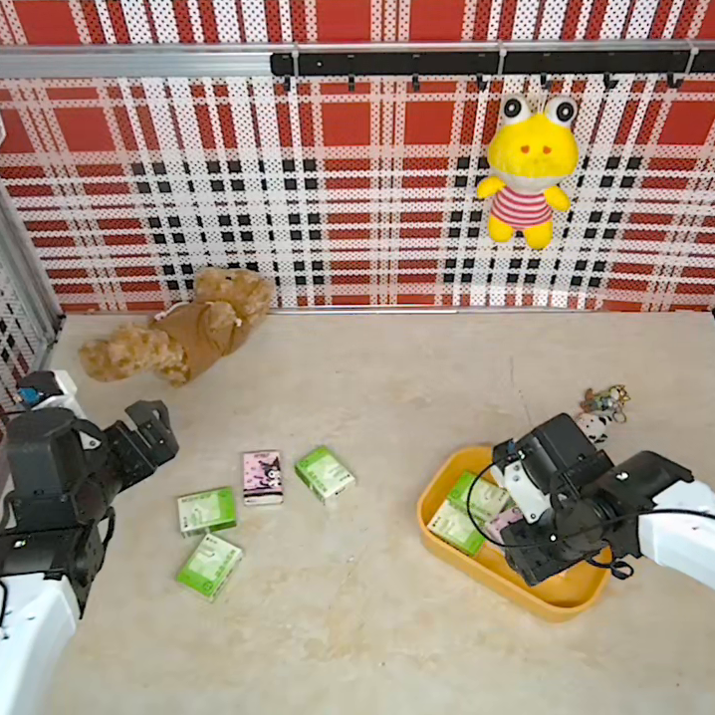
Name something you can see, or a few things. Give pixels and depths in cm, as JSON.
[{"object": "green tissue pack", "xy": [209, 510], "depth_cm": 97.3}, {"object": "pink tissue pack", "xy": [262, 472], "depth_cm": 101.2}, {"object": "small keychain toy", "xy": [614, 398], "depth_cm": 110.5}, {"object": "brown teddy bear", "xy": [225, 306], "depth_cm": 106.9}]
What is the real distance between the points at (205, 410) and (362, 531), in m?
0.318
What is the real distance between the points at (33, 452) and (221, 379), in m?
0.562
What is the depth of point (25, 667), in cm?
49.0
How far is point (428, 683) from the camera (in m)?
0.857
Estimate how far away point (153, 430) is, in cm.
74.3
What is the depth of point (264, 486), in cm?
99.9
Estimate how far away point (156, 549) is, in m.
0.977
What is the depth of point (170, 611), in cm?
92.8
